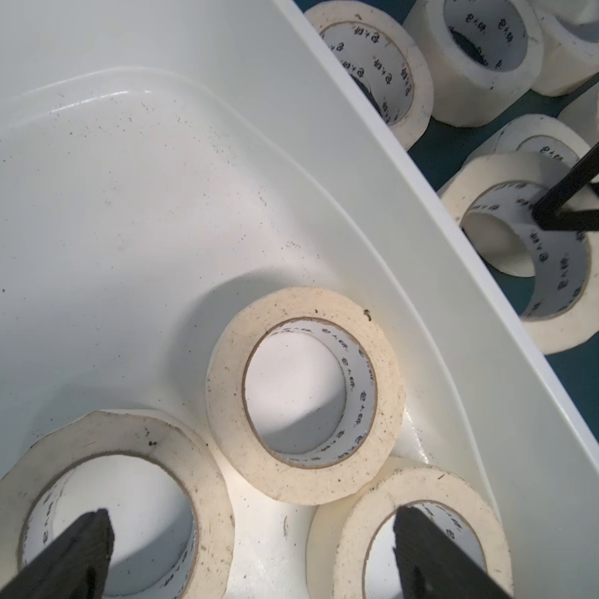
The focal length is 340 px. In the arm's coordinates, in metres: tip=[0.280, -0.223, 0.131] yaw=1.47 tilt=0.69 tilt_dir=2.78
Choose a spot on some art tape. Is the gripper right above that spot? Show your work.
Art tape: at (478, 40)
Spot straight below the gripper: (224, 450)
Offset right in the picture ≈ 0.230 m
Offset up in the picture ≈ 0.318 m
Picture right, in the arm's axes = (cos(yaw), sin(yaw)) = (cos(1.47), sin(1.47)) = (0.101, 0.995)
Picture up, in the arm's axes = (-sin(yaw), cos(yaw)) = (-0.995, 0.101)
Move = offset right × picture right + offset up × picture up = 0.230 × (0.101, 0.995) + 0.318 × (-0.995, 0.101) = (-0.293, 0.261) m
Target = tip + move = (0.280, -0.223) + (-0.293, 0.261) = (-0.013, 0.038) m
Distance to move = √((-0.293)² + 0.261²) = 0.392 m
Lined up (within 0.02 m)? 0.392 ≥ 0.02, so no
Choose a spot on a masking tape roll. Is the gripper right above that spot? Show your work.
Masking tape roll: at (488, 196)
Spot straight below the gripper: (224, 450)
Offset right in the picture ≈ 0.160 m
Offset up in the picture ≈ 0.138 m
Picture right, in the arm's axes = (cos(yaw), sin(yaw)) = (cos(1.47), sin(1.47)) = (0.101, 0.995)
Picture up, in the arm's axes = (-sin(yaw), cos(yaw)) = (-0.995, 0.101)
Move = offset right × picture right + offset up × picture up = 0.160 × (0.101, 0.995) + 0.138 × (-0.995, 0.101) = (-0.121, 0.173) m
Target = tip + move = (0.280, -0.223) + (-0.121, 0.173) = (0.159, -0.050) m
Distance to move = √((-0.121)² + 0.173²) = 0.211 m
Lined up (within 0.02 m)? 0.211 ≥ 0.02, so no
